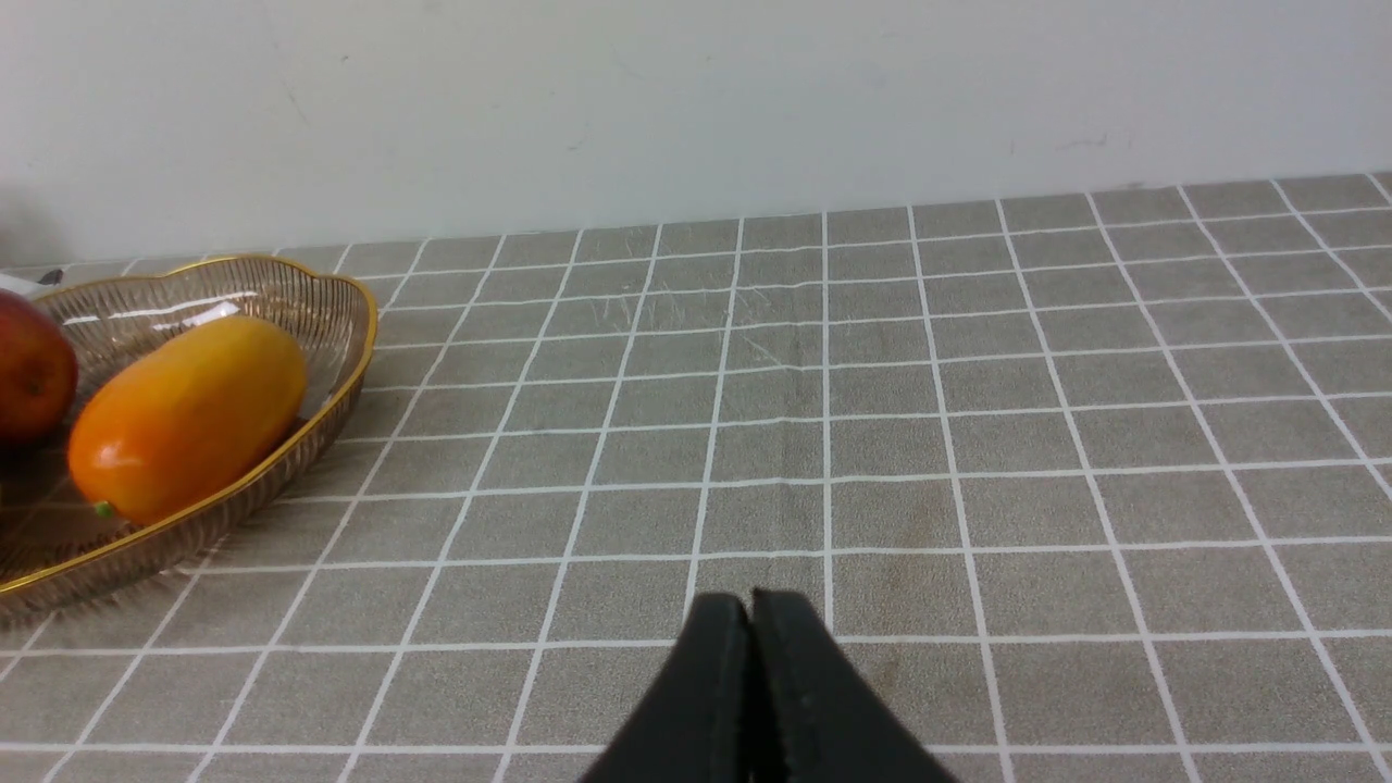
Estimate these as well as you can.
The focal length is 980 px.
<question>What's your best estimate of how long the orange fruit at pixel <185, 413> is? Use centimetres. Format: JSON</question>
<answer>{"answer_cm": 10.7}</answer>
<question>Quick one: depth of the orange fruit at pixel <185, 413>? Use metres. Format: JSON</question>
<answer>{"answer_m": 0.371}</answer>
